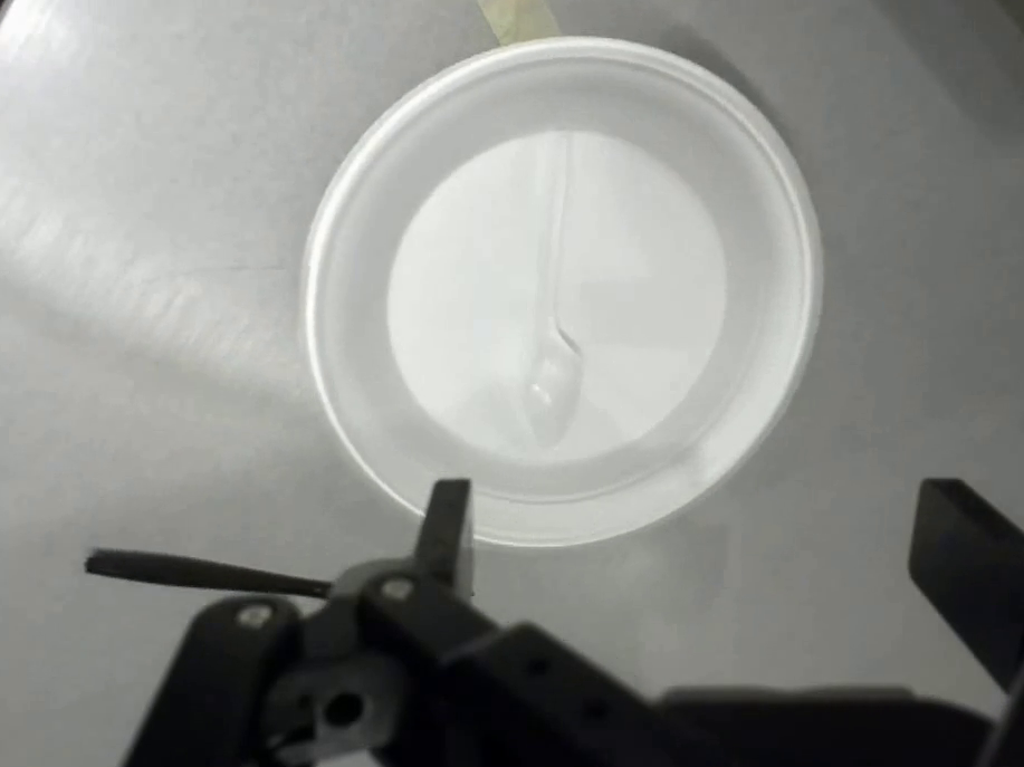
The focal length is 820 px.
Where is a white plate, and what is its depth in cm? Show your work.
Position in the image: (688, 308)
Endpoints: (306, 338), (818, 244)
Size in pixels = √((818 - 306)² + (338 - 244)²) = 521 px
Actual size ≈ 21.7 cm
Depth = focal length × actual size / size in pixels = 820 × 21.7 / 521 = 34.2 cm
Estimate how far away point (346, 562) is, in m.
0.395
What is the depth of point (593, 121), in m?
0.329
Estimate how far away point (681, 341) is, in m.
0.379
